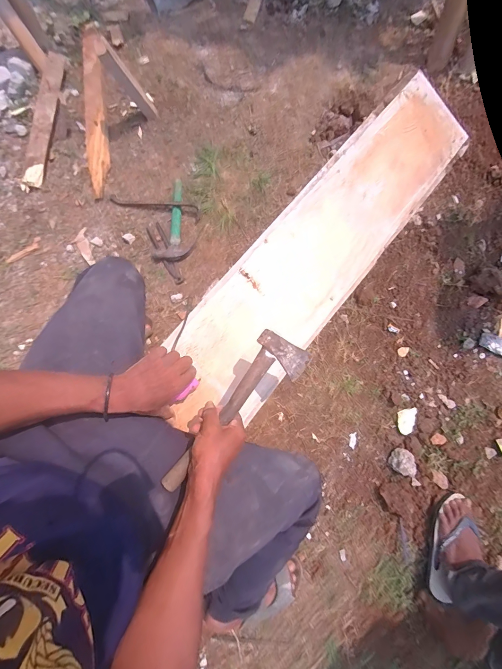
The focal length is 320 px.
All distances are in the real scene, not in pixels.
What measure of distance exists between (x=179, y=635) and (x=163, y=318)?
79.4cm

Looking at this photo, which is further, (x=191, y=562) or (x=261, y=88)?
(x=261, y=88)

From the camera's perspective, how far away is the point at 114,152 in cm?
113.7

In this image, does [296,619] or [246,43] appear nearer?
[296,619]

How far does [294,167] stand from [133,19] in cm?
101.8

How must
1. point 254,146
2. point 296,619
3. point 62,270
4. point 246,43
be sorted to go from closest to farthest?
point 296,619 → point 62,270 → point 254,146 → point 246,43

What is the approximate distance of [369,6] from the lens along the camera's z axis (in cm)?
136.9

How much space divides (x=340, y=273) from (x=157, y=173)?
2.658 ft

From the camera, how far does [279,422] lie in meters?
0.94

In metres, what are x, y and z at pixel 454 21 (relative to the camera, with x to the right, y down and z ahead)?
(0.759, -1.167, 1.208)

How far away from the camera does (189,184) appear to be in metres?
1.12

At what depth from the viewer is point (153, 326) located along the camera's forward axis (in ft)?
3.32

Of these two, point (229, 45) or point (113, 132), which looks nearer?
point (113, 132)

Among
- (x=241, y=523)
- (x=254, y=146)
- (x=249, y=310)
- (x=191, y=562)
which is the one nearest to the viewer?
(x=191, y=562)

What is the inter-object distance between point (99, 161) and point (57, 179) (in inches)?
6.31

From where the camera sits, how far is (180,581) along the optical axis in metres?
0.36

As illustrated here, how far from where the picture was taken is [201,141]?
1174 mm

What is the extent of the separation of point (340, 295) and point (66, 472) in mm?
572

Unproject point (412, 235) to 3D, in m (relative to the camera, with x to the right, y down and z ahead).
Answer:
(0.546, -0.334, 1.099)

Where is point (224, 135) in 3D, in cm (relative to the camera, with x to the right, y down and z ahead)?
(-9.5, -72.2, 117.7)

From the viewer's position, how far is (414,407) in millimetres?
952

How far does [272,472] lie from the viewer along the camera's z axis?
1.903ft

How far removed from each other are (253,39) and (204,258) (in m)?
0.99
